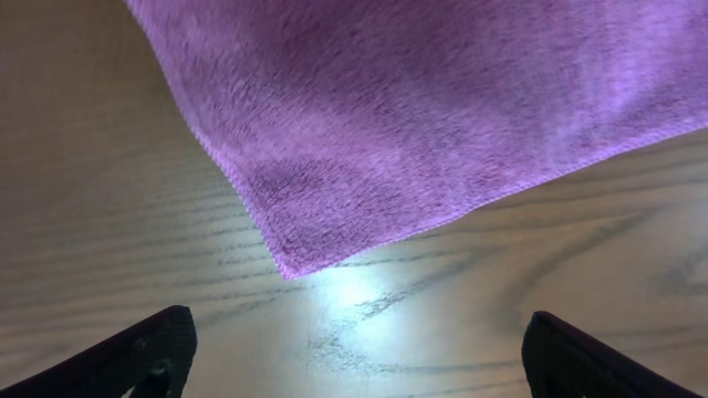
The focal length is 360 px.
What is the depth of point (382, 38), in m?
0.141
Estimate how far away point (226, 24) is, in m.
0.140
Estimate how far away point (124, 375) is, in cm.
6.9
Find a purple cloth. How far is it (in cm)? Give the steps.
Location: (382, 112)
Opposite edges: (199, 139), (664, 139)
Size in the image = 664 - 199 = 465 px
True size: about 20.4 cm
Distance = focal length * true size / size in the image = 360 * 20.4 / 465 = 15.8 cm
